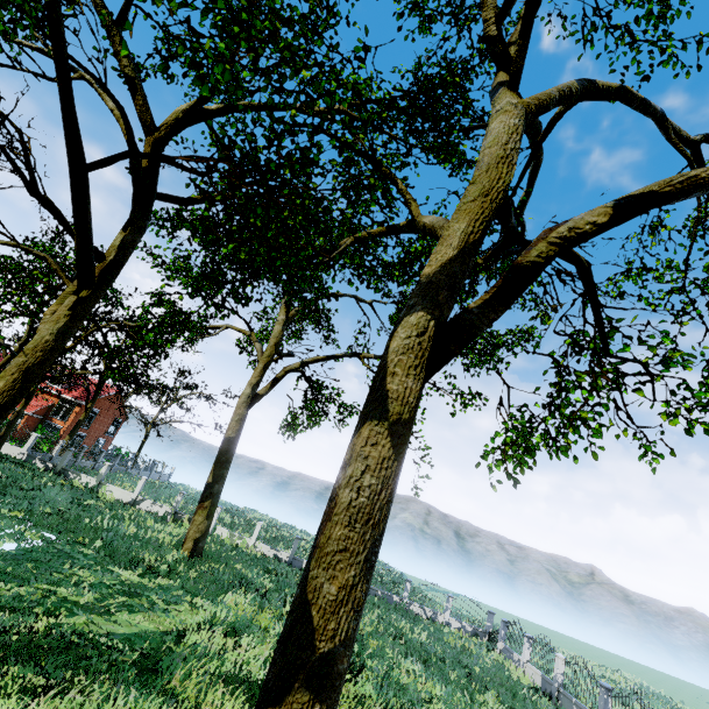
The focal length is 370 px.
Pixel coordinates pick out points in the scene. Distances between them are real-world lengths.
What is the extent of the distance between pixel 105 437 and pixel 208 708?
51.9 metres

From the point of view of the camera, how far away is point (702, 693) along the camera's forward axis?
4947cm

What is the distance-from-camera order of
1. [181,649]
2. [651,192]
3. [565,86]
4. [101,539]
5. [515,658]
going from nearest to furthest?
1. [651,192]
2. [565,86]
3. [181,649]
4. [101,539]
5. [515,658]

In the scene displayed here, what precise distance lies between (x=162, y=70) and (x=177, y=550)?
74.9 feet

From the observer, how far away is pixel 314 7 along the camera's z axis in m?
10.6

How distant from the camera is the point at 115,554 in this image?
16.4 metres

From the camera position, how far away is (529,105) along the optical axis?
22.7ft

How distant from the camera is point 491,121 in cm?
679

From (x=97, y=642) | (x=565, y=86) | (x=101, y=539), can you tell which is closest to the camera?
(x=565, y=86)

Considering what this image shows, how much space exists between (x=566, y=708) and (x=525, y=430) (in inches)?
718

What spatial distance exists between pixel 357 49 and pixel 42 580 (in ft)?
57.8

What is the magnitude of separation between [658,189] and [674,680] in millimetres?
78369

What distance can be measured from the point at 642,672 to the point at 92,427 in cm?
7673

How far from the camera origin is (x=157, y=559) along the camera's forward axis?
59.2 feet

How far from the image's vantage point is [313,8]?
10572 millimetres

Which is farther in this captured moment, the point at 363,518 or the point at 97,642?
the point at 97,642

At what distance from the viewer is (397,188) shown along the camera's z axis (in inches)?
365

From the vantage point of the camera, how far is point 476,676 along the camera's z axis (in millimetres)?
18394

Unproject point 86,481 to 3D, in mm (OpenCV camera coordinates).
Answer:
(-20496, 9733, 28482)

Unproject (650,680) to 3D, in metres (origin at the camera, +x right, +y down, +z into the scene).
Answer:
(34.26, 37.75, 42.96)

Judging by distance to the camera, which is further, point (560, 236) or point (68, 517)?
point (68, 517)

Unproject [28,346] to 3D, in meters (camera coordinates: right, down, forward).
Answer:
(-7.41, -0.18, 8.47)

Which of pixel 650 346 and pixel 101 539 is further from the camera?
pixel 101 539
